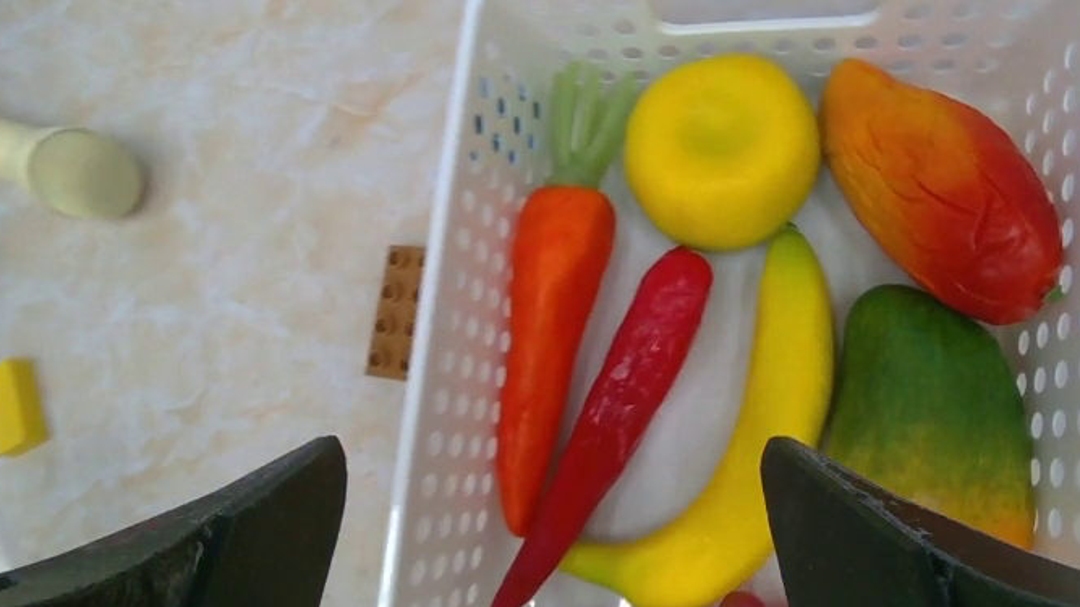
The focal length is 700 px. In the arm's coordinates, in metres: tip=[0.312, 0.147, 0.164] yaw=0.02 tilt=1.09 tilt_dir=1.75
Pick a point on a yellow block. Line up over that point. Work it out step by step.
Yellow block: pixel (12, 399)
Spot straight below the gripper: (665, 473)
Gap right in the image ≈ -0.358 m
Gap up in the image ≈ 0.041 m
Image right, in the arm's axes = (cos(yaw), sin(yaw)) = (cos(0.02), sin(0.02)) = (1.000, 0.020)
Image up, in the arm's axes = (-sin(yaw), cos(yaw)) = (-0.020, 1.000)
Move = gap right · image right + gap up · image up = -0.358 · (1.000, 0.020) + 0.041 · (-0.020, 1.000) = (-0.359, 0.034) m
New position = tip + move = (0.312, 0.147) + (-0.359, 0.034) = (-0.047, 0.181) m
Distance to move = √((-0.359)² + 0.034²) = 0.361 m
Lined up to begin with (within 0.02 m)? 0.361 ≥ 0.02, so no
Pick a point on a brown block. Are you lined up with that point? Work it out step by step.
Brown block: pixel (397, 305)
Spot straight below the gripper: (665, 473)
Gap right in the image ≈ -0.122 m
Gap up in the image ≈ 0.078 m
Image right, in the arm's axes = (cos(yaw), sin(yaw)) = (cos(0.02), sin(0.02)) = (1.000, 0.020)
Image up, in the arm's axes = (-sin(yaw), cos(yaw)) = (-0.020, 1.000)
Move = gap right · image right + gap up · image up = -0.122 · (1.000, 0.020) + 0.078 · (-0.020, 1.000) = (-0.124, 0.076) m
New position = tip + move = (0.312, 0.147) + (-0.124, 0.076) = (0.188, 0.223) m
Distance to move = √((-0.124)² + 0.076²) = 0.145 m
Lined up (within 0.02 m)? 0.145 ≥ 0.02, so no
